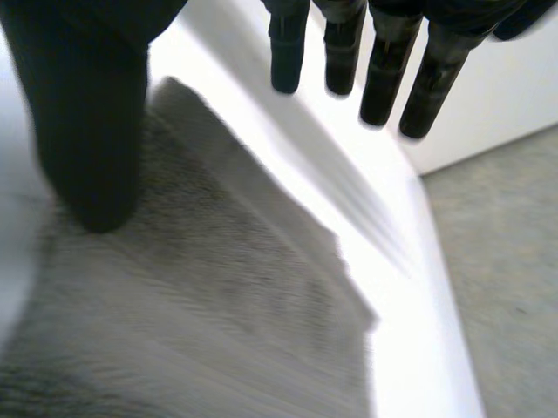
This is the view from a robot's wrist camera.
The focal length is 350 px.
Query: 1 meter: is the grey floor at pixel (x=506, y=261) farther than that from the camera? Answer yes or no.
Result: No
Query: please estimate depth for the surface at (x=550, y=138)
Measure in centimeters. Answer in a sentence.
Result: The camera is separated from the surface at (x=550, y=138) by 70.2 centimeters.
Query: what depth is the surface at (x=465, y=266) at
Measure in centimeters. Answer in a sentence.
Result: Along the camera's viewing axis, the surface at (x=465, y=266) is 67.8 centimeters out.
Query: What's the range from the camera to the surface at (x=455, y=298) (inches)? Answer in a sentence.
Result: Looking through the camera, the surface at (x=455, y=298) is about 25.8 inches away.
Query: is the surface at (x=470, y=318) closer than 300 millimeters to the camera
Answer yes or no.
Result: No
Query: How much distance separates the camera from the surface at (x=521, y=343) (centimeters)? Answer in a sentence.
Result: From where the picture was taken, the surface at (x=521, y=343) is about 55.9 centimeters away.
